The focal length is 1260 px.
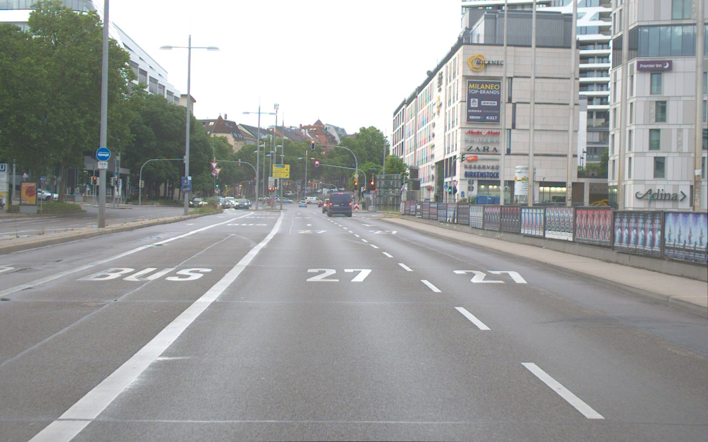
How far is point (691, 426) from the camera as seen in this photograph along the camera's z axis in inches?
335

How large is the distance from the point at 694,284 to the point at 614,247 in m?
8.63

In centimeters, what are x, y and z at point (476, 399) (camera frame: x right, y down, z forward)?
(95, 138, 961)

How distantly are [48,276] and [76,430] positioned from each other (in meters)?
15.3

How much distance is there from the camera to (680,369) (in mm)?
11378

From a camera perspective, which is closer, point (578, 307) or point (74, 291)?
point (578, 307)

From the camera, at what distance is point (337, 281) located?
2232cm

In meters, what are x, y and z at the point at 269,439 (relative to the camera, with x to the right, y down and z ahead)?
(-0.52, 1.40, 7.97)

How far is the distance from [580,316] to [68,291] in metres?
8.25

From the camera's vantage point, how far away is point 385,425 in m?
8.41

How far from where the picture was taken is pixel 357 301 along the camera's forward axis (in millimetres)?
18083

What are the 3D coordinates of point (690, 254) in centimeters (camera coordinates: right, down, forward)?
(620, 69, 2309)

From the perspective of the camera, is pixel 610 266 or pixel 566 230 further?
pixel 566 230

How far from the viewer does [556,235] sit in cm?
3573

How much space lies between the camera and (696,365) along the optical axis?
460 inches

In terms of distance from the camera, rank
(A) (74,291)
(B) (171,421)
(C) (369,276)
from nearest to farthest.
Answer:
(B) (171,421) → (A) (74,291) → (C) (369,276)

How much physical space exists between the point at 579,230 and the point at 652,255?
7114 millimetres

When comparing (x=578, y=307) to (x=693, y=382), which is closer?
(x=693, y=382)

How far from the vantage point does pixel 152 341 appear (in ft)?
43.5

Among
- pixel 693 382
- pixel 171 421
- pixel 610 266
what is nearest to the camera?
pixel 171 421

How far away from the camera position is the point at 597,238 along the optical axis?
1212 inches

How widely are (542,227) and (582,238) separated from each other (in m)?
5.53

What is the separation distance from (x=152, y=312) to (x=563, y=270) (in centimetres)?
1262
